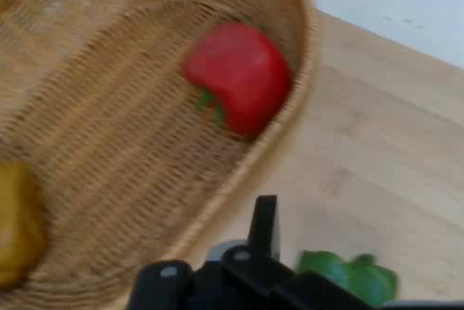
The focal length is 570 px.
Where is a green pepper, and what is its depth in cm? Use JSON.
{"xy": [352, 275], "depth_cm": 33.2}
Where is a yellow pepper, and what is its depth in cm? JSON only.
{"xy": [15, 221], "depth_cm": 38.6}
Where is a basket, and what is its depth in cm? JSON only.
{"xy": [296, 29], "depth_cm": 41.6}
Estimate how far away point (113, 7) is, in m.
0.489
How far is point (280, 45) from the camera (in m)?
0.438
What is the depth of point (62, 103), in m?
0.464
